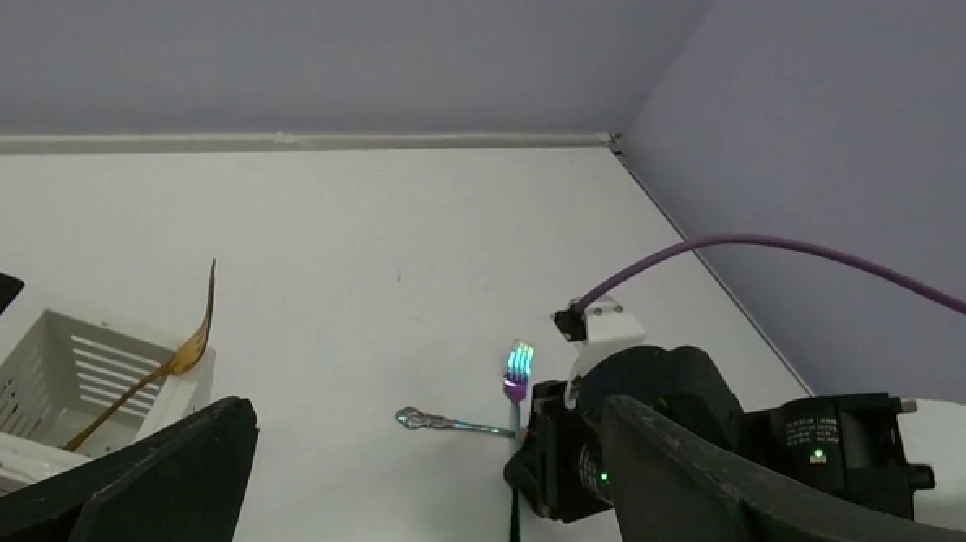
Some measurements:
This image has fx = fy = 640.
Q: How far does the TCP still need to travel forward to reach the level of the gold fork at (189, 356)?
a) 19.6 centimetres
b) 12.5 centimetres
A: b)
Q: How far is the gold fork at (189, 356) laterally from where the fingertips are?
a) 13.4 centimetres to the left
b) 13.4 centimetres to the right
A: a)
